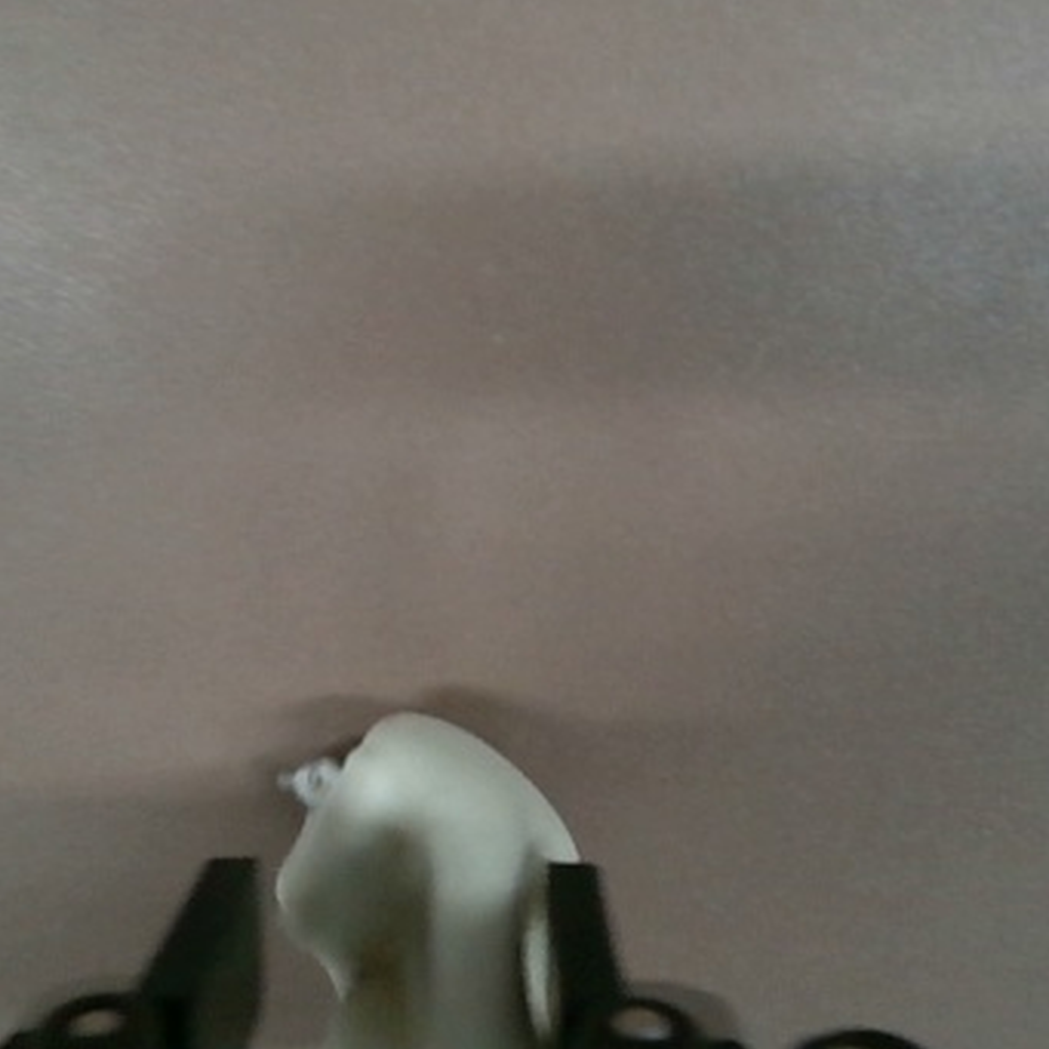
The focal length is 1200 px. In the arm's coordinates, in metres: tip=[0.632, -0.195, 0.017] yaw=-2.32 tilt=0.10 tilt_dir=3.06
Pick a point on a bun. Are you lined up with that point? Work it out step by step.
Bun: at (426, 958)
Spot straight below the gripper: (396, 974)
Gap right in the picture ≈ 0.004 m
Gap up in the picture ≈ 0.012 m
Picture right, in the arm's axes = (cos(yaw), sin(yaw)) = (cos(-2.32), sin(-2.32)) = (-0.681, -0.732)
Picture up, in the arm's axes = (-sin(yaw), cos(yaw)) = (0.732, -0.681)
Move = gap right * picture right + gap up * picture up = 0.004 * (-0.681, -0.732) + 0.012 * (0.732, -0.681) = (0.006, -0.011) m
New position = tip + move = (0.632, -0.195) + (0.006, -0.011) = (0.638, -0.206) m
Distance to move = sqrt(0.006^2 + (-0.011)^2) = 0.013 m
Lined up (within 0.02 m)? 0.013 < 0.02, so yes
